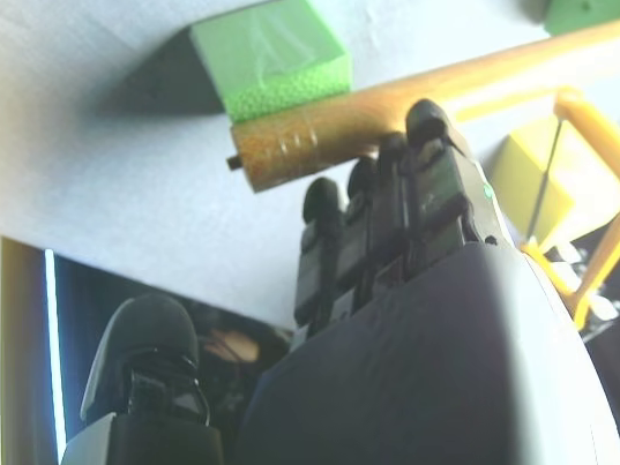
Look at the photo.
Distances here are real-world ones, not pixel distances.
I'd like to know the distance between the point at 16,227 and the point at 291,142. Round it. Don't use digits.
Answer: twenty-one centimetres
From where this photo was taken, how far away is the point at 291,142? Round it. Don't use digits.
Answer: sixteen centimetres
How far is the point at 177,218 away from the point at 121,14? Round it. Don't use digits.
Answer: fifteen centimetres
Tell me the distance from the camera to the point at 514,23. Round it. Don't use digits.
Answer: twenty-seven centimetres
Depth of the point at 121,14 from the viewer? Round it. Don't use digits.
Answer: nineteen centimetres
